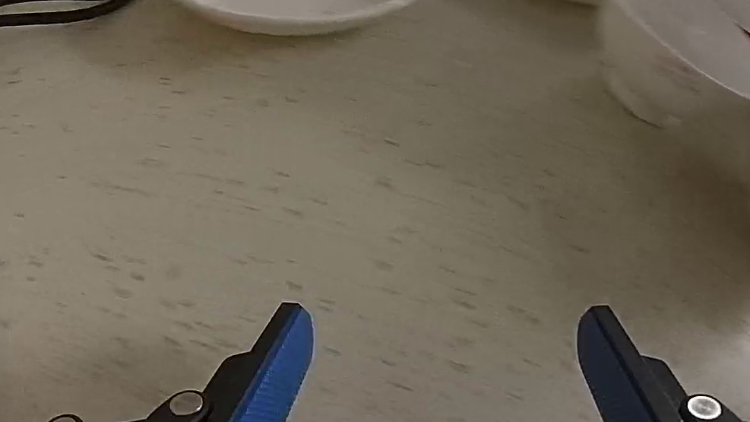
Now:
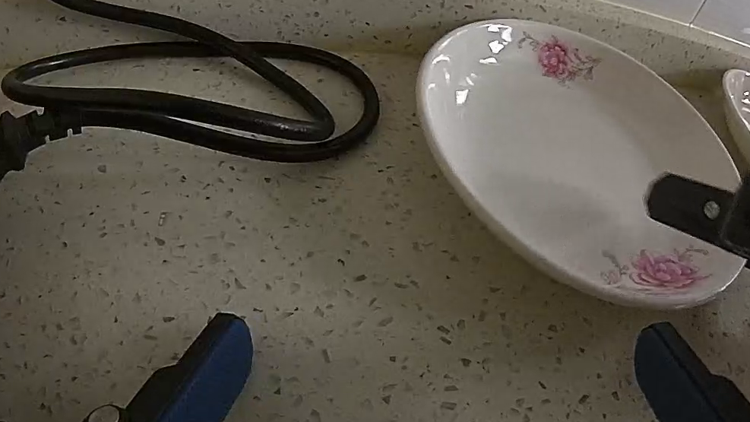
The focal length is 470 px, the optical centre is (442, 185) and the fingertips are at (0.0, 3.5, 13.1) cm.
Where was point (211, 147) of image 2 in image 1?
[37, 25]
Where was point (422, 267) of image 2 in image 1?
[160, 49]
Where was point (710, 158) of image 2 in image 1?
out of view
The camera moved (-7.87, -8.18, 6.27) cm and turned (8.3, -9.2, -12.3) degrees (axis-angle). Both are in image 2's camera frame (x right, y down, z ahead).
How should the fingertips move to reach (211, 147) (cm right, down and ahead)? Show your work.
Match in image 1: (37, 25)
Lens distortion: too large to triangulate
Depth ~ 13.4 cm
Right of the camera ~ -7.2 cm
Down from the camera ~ -1.2 cm
Offset = (right, down, depth) - fingertips = (-7.2, -1.2, 13.4) - (0.0, 3.5, 13.1) = (-7.2, -4.7, 0.3) cm
Would closing now pinch that exact spot? no
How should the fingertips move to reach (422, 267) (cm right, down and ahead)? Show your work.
Match in image 1: (160, 49)
Lens distortion: too large to triangulate
Depth ~ 14.2 cm
Right of the camera = (x - centre x) * depth / focal length = (422 - 442) * 14.2 / 470 = -0.6 cm
Down from the camera = (y - centre y) * depth / focal length = (267 - 185) * 14.2 / 470 = 2.5 cm
Offset = (right, down, depth) - fingertips = (-0.6, 2.5, 14.2) - (0.0, 3.5, 13.1) = (-0.6, -1.0, 1.1) cm
Would closing now pinch that exact spot? maybe
